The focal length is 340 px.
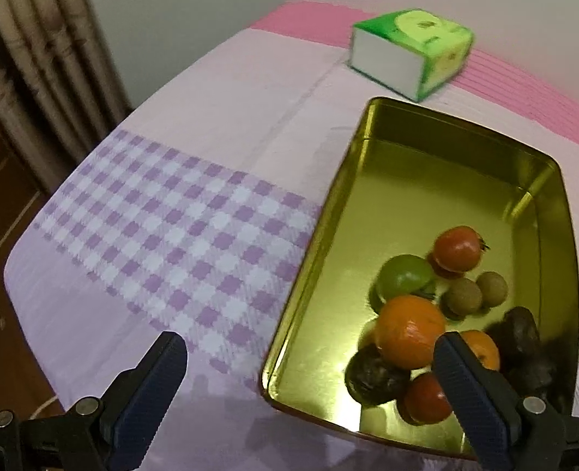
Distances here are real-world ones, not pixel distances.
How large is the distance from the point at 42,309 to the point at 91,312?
2.13 inches

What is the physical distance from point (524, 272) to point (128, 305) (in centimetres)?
30.0

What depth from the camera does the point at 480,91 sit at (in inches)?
13.59

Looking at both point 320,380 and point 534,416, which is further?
point 320,380

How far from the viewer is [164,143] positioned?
30.2 centimetres

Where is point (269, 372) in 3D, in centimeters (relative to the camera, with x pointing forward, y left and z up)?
(15.4, 1.1, -6.6)

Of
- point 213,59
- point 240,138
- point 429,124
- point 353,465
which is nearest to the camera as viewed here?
point 353,465

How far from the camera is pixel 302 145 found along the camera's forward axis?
29.0 cm

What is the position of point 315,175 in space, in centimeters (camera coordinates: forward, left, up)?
(27.0, -2.1, 4.9)

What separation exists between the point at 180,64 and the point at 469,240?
83.4cm

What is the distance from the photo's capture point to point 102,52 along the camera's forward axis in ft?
2.724

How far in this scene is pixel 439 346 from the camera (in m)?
0.103

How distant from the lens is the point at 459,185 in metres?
0.261

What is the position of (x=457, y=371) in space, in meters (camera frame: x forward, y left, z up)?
(0.087, -0.050, -0.041)

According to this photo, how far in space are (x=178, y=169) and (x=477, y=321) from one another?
0.883 ft

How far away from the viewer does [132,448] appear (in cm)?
6.6

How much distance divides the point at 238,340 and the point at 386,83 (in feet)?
0.997

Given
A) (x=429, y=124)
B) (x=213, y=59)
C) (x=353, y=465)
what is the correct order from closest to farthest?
1. (x=353, y=465)
2. (x=429, y=124)
3. (x=213, y=59)

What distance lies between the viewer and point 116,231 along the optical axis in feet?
0.829

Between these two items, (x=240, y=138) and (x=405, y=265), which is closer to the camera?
(x=405, y=265)

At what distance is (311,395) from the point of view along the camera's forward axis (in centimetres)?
18.3

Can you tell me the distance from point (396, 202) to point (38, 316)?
304 millimetres

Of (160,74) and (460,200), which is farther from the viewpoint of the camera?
(160,74)
